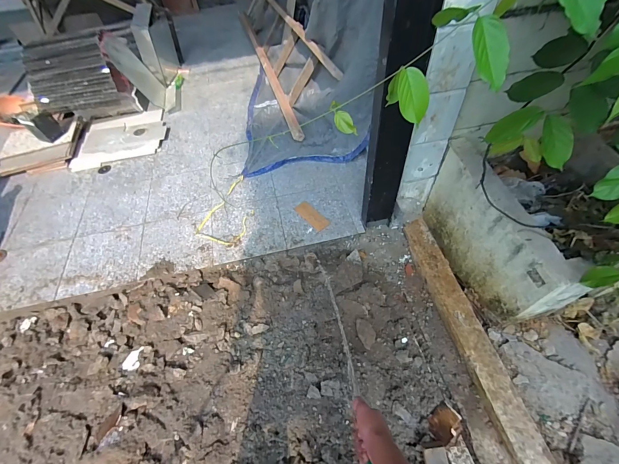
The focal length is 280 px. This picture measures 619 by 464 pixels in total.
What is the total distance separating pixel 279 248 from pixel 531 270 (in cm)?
107.0

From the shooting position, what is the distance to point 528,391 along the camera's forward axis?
42.30 inches

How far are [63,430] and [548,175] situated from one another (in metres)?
2.316

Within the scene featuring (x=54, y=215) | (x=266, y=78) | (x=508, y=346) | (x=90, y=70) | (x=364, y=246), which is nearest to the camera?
(x=508, y=346)

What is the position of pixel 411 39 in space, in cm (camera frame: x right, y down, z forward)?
(31.8, -60.2, 88.6)

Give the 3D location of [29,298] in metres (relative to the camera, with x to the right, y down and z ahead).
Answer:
(-1.362, 0.326, 1.384)

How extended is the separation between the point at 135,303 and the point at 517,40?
1986 mm

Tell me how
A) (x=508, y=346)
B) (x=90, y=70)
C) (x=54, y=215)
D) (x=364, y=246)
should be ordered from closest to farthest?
(x=508, y=346) < (x=364, y=246) < (x=54, y=215) < (x=90, y=70)

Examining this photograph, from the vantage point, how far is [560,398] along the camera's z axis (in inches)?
41.46

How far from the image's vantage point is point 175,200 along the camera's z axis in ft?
5.727

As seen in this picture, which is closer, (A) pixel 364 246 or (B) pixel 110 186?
(A) pixel 364 246

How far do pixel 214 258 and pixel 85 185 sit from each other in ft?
3.654

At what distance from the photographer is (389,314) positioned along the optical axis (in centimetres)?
132.5

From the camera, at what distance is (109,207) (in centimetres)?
171.6

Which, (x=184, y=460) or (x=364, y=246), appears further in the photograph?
(x=364, y=246)

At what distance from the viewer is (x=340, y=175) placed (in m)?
1.792

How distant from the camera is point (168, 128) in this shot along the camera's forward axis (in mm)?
2146

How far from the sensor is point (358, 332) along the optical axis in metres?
1.253

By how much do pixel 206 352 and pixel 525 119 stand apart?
4.576 feet

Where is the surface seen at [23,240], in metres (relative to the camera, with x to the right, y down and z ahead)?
(-1.608, 0.049, 1.595)

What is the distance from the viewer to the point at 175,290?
1.419 m

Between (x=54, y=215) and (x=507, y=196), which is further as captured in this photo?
(x=54, y=215)

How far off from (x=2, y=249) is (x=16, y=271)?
21.6 cm
